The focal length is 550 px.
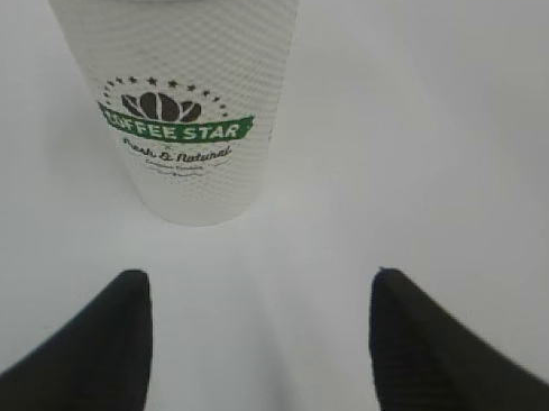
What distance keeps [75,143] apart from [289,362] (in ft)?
0.501

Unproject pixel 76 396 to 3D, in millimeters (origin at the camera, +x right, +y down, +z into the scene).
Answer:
(-27, 26, 77)

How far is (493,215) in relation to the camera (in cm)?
25.2

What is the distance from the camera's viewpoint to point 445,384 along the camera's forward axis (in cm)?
8.2

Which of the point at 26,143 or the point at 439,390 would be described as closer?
the point at 439,390

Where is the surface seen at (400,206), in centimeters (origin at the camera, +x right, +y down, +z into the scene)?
(5.7, 0.0, 25.4)

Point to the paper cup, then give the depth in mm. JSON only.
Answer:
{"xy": [186, 82], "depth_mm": 170}

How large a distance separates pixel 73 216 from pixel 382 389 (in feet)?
0.574

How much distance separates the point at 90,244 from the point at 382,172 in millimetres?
138

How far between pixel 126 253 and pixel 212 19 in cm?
11.8

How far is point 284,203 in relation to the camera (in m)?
0.253

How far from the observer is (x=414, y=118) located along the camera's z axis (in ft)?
0.964

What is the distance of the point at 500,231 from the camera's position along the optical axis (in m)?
0.246

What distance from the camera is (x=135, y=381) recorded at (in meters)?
0.103

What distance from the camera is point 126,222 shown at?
0.243 meters

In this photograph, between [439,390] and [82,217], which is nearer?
[439,390]

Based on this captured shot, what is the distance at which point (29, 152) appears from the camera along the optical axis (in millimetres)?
268

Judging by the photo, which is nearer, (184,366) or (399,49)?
(184,366)
